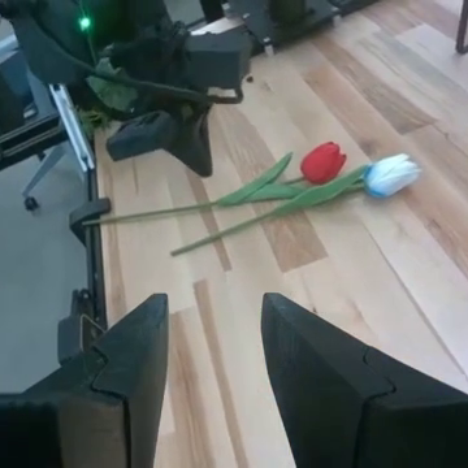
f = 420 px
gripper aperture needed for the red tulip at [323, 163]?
4.5 centimetres
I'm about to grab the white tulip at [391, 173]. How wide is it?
3.4 centimetres
